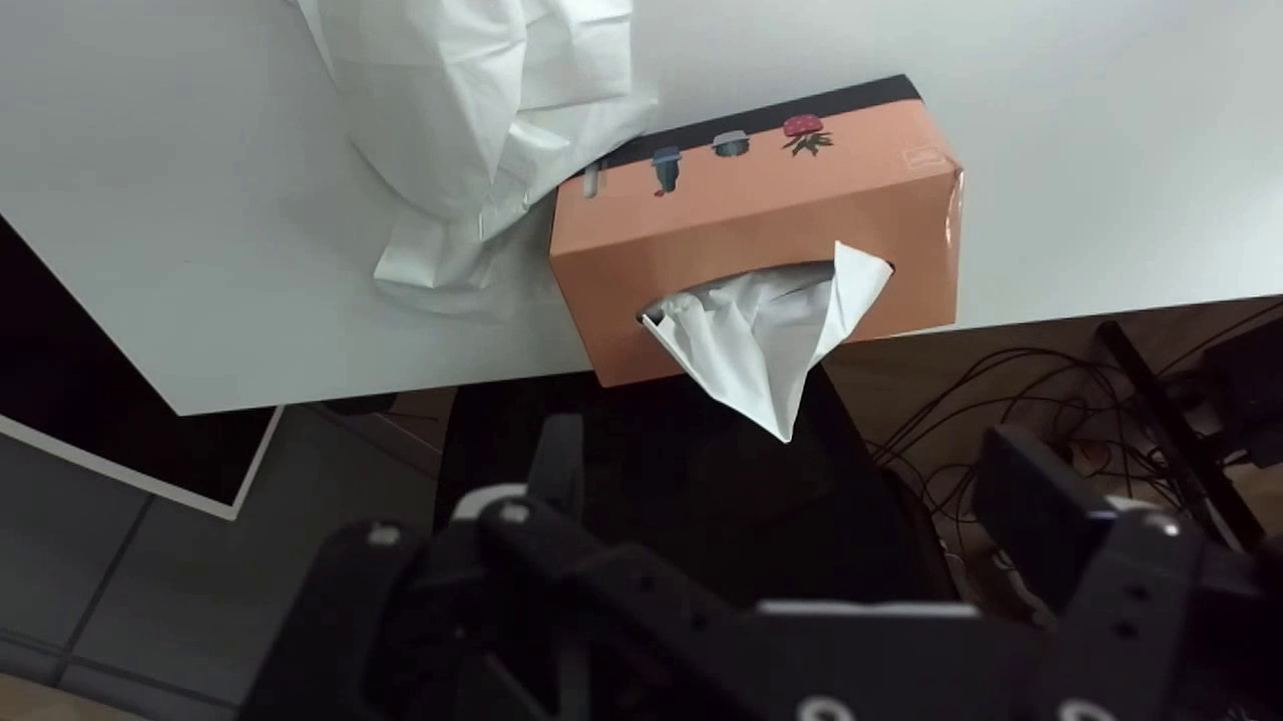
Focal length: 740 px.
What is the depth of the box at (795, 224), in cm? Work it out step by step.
Actual span ~ 23.2 cm
Endpoints: (553, 272), (961, 192)
Apparent span = sqrt((961 - 553)**2 + (272 - 192)**2) = 416 px
Depth = focal length * actual span / apparent span = 740 * 23.2 / 416 = 41.3 cm
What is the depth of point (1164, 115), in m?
0.508
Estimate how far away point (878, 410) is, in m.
1.854
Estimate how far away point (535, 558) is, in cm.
10.3
